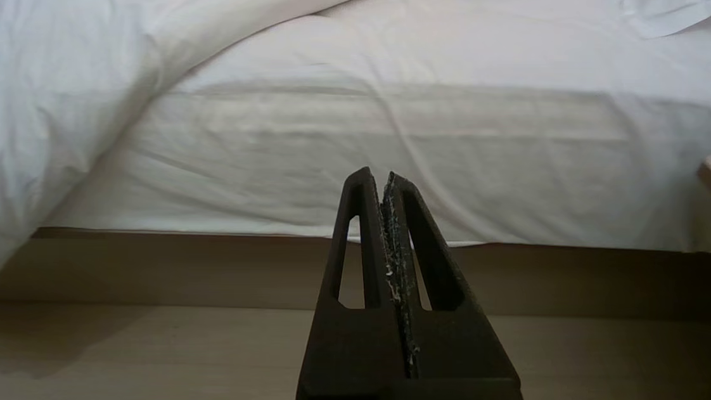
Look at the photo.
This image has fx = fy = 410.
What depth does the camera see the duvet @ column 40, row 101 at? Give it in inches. 17
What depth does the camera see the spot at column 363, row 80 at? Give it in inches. 18
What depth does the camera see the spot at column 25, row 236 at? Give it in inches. 20
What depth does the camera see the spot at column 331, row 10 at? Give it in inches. 22
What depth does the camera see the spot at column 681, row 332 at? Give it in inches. 31
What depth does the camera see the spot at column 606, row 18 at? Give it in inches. 20
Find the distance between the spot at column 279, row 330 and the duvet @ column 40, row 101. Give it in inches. 22
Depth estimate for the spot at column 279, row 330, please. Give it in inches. 32
